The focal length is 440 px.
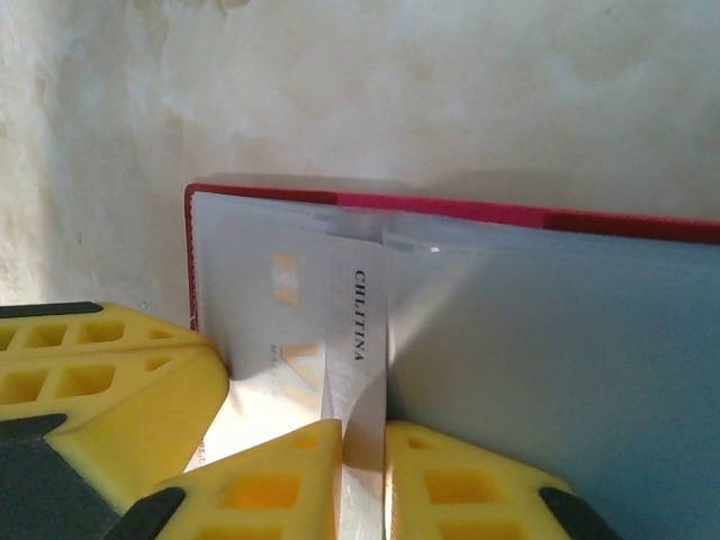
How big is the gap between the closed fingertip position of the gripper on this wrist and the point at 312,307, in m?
0.030

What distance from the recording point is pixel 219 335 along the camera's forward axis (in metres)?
0.123

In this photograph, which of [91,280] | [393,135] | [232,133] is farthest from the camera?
[91,280]

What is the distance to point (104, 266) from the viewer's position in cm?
18.3

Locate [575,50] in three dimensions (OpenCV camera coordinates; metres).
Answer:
(0.030, -0.031, 0.061)

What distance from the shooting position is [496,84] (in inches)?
2.69

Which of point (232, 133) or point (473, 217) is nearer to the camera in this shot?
point (473, 217)

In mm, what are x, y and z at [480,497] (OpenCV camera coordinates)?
(19, 36, 70)

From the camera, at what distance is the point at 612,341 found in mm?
60

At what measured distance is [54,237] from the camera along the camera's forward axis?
0.708 ft

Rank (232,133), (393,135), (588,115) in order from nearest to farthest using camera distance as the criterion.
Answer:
1. (588,115)
2. (393,135)
3. (232,133)

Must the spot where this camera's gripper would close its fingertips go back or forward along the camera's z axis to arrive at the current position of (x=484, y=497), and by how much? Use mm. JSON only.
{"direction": "back", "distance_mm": 24}

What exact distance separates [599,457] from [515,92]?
2.19 inches

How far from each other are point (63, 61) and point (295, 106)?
0.131m

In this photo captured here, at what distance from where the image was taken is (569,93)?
6.2 cm

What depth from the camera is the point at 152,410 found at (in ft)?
0.316

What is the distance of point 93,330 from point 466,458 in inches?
3.86

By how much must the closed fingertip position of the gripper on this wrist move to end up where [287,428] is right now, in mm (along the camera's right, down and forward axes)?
(-19, 3, 16)

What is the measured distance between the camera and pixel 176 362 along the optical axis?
0.341ft

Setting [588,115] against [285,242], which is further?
[285,242]

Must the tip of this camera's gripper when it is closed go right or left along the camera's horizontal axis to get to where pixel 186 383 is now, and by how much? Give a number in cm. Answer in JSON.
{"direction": "left", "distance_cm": 4.2}

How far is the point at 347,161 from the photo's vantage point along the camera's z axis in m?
0.090

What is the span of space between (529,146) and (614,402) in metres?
0.039

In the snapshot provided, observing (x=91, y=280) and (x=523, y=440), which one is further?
(x=91, y=280)

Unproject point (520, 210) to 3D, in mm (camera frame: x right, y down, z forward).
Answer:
(25, -10, 70)

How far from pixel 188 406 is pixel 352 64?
0.278 ft

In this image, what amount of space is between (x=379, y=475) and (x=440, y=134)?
0.216ft
